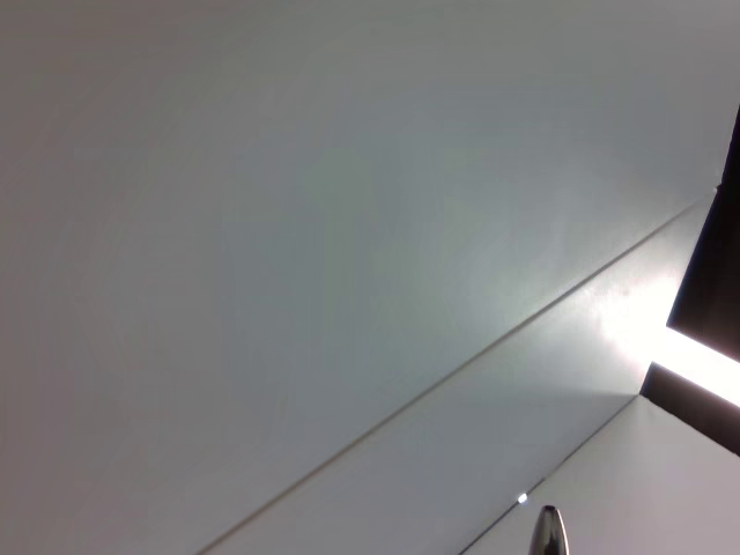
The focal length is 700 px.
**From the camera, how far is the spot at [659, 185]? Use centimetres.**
About 77.5 cm.

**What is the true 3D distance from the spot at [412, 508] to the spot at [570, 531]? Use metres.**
About 0.333 m.

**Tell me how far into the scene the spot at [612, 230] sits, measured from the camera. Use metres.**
About 0.750 m.

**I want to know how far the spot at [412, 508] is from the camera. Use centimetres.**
About 75.7 cm.

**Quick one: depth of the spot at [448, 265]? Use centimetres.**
About 56.7 cm.

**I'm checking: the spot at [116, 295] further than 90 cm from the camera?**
No.

